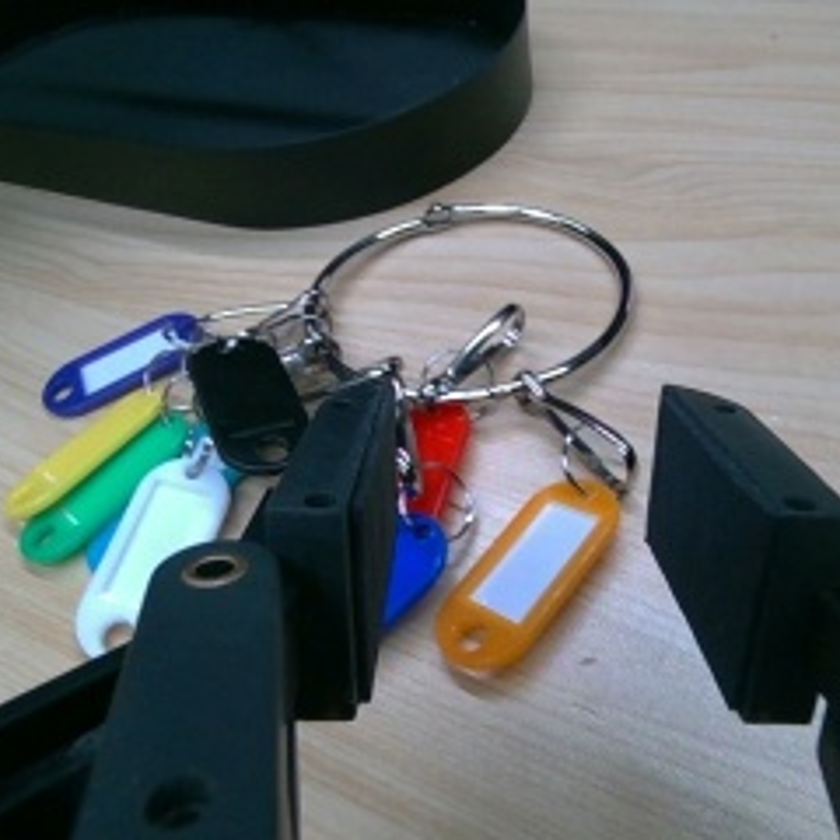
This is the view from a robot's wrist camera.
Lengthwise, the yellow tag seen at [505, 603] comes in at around 1.8 in.
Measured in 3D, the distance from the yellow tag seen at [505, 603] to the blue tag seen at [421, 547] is 0.8 in.
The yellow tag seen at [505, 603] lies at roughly 5.8 in from the camera.
